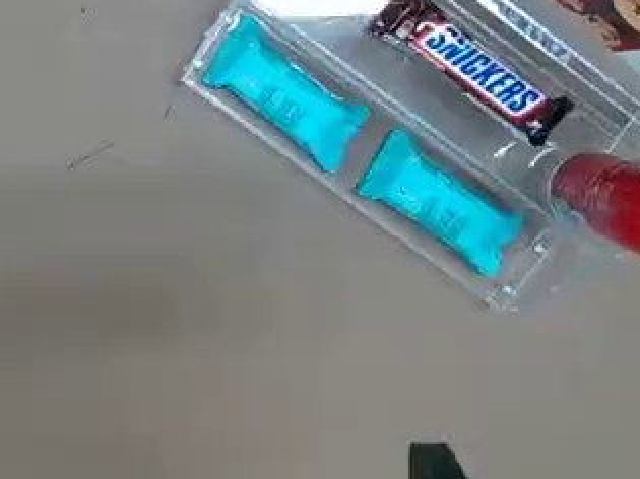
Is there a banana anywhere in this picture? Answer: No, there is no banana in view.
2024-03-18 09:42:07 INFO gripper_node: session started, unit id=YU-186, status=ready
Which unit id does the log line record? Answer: The log line records the unit id YU-186.
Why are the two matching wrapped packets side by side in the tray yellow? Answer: They're turquoise, not yellow.
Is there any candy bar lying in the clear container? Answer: Yes, a wrapped candy bar is lying in the clear container.
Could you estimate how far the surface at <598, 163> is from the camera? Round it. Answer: Looks like 0.52m.
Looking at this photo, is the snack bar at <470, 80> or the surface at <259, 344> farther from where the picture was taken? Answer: The surface at <259, 344> is further away.
